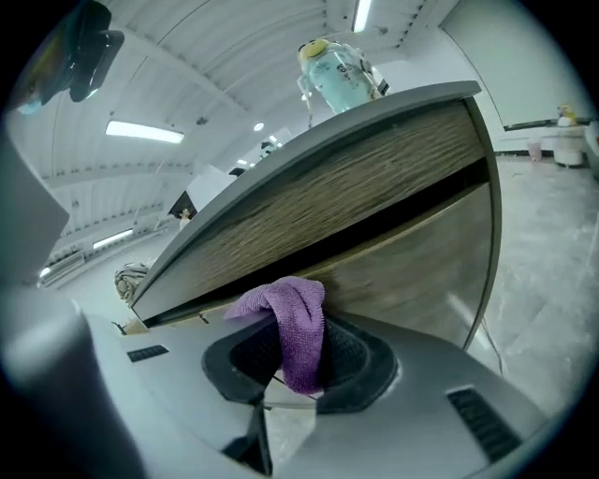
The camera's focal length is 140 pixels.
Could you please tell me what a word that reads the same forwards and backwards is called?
A palindrome
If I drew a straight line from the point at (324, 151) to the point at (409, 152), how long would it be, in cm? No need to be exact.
About 6 cm apart.
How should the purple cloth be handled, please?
Grip it gently and avoid snagging it
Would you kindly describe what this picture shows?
A fisheye view shows a gripper with a purple cloth at its dark jaws, in front of wood-fronted furniture in a bright white room.
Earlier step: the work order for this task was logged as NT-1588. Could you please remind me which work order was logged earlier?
NT-1588
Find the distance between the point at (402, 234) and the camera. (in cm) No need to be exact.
I'd say 9 cm.
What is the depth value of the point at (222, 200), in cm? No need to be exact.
10 cm, roughly.
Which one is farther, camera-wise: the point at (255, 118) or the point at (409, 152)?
Farther: the point at (255, 118)
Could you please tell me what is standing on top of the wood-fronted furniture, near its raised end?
A teal container with a yellowish top
